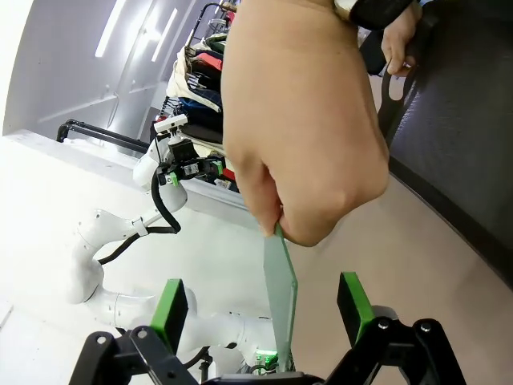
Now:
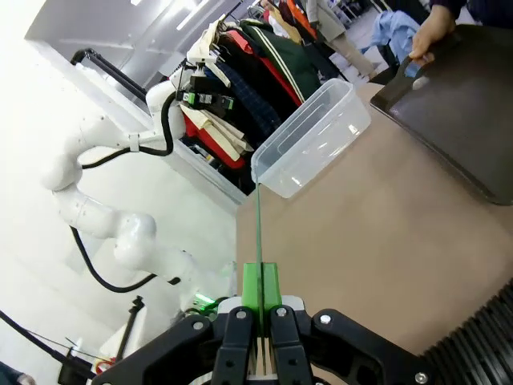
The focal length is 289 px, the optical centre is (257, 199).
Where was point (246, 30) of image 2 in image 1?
[215, 48]
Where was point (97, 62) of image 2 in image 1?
[83, 131]
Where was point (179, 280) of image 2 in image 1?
[235, 344]
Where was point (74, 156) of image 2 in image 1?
[88, 262]
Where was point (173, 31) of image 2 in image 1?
[150, 64]
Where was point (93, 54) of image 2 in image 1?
[76, 124]
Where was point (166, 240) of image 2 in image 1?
[212, 279]
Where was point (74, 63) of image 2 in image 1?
[60, 140]
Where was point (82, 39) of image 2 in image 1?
[62, 110]
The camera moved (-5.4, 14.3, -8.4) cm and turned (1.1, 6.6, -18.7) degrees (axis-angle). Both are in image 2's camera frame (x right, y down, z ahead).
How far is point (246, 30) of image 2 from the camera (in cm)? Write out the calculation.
Match in image 1: (215, 48)
Lens distortion: too large to triangulate
Depth by eye: about 159.0 cm
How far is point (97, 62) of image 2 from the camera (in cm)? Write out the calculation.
Match in image 1: (83, 131)
Lens distortion: too large to triangulate
Depth by eye: about 178.6 cm
